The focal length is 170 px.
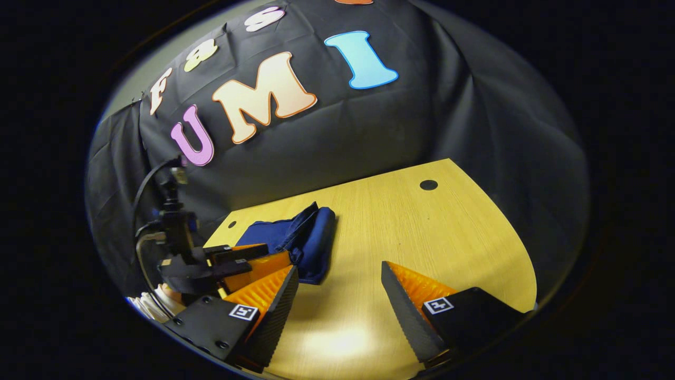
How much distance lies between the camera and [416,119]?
48.0 centimetres

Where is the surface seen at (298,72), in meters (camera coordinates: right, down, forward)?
(-0.130, -0.459, 0.412)

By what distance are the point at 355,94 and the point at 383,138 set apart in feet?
0.63

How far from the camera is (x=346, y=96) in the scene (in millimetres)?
460

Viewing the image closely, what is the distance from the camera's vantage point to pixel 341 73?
1.340 ft

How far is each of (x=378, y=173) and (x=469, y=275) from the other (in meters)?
0.50

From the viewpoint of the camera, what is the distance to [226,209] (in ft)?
2.74

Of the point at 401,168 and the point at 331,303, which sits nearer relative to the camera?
the point at 331,303

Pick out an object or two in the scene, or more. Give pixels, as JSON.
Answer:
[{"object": "white sleeve", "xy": [153, 306]}, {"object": "jeans", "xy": [306, 237]}]

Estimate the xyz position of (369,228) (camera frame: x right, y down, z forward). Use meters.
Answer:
(0.082, 0.100, 0.425)

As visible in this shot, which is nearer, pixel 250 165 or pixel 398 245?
pixel 398 245

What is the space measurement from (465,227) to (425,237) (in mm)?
101

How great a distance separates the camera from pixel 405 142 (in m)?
0.54

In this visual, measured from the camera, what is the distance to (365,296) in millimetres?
267

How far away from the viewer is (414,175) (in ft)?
1.77

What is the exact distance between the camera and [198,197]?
812 millimetres

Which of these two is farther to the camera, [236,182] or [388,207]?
[236,182]

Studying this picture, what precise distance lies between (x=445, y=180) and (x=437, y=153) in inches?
6.23
